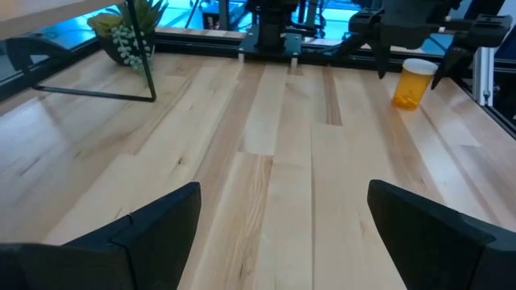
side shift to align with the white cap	22 centimeters to the right
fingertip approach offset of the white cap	30 centimeters
